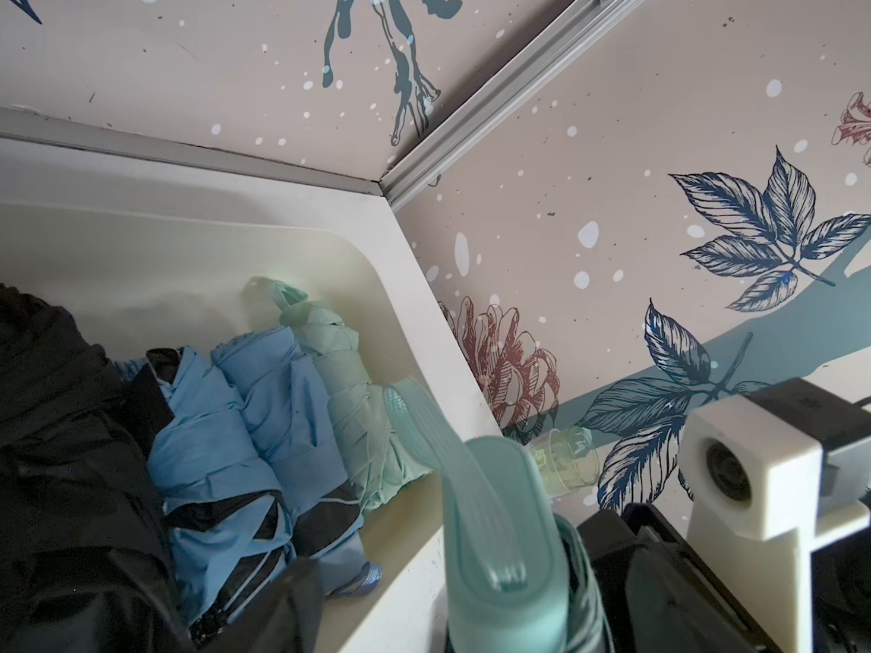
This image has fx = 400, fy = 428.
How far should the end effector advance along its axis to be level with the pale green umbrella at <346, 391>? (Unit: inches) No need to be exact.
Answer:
8 in.
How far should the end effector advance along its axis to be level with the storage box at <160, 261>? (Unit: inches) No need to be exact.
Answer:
8 in.
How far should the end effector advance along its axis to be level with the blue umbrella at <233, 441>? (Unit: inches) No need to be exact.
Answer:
5 in.
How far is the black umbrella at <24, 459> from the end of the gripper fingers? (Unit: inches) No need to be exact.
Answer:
7 in.
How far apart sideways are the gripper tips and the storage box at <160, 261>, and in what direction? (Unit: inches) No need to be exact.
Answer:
8 in left.
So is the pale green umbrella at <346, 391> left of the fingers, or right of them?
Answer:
Left.
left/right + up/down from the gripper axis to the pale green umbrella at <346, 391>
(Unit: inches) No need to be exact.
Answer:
4 in left / 3 in down.
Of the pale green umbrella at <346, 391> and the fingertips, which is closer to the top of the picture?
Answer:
The pale green umbrella at <346, 391>.
